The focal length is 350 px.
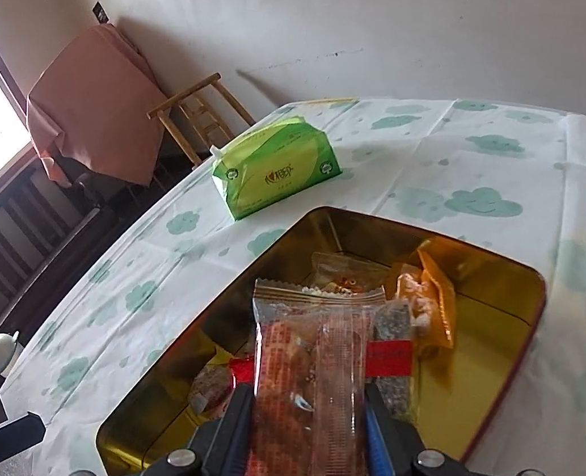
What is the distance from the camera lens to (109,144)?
74.36 inches

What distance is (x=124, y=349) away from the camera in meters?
0.306

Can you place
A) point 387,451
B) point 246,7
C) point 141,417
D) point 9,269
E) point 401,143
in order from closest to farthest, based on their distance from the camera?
point 387,451 → point 141,417 → point 401,143 → point 246,7 → point 9,269

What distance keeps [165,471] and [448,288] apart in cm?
17.2

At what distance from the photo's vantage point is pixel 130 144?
1979 mm

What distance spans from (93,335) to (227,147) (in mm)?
273

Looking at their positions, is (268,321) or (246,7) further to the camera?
(246,7)

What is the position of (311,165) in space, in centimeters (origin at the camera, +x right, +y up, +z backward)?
(2.0, 8.0, -37.7)

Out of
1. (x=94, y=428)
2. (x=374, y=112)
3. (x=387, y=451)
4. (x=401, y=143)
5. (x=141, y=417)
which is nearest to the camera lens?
(x=387, y=451)

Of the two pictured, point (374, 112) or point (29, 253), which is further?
point (29, 253)

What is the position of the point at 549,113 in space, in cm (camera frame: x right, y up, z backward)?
(34.3, 19.1, -36.3)

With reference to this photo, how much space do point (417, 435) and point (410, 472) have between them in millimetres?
17

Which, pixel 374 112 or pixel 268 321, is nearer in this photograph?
pixel 268 321

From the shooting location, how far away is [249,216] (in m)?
0.396

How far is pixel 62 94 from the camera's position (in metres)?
1.616

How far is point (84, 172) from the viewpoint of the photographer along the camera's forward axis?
195.7cm

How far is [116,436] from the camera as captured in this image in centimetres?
18.2

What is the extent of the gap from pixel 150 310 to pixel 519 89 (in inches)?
45.42

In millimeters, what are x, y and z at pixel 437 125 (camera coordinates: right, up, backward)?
(184, 154, -414)

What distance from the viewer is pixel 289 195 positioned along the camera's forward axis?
39.4 cm

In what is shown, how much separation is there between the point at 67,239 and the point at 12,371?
72.18 inches

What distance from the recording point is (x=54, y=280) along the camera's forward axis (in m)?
1.755

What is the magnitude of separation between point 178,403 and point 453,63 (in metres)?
1.200
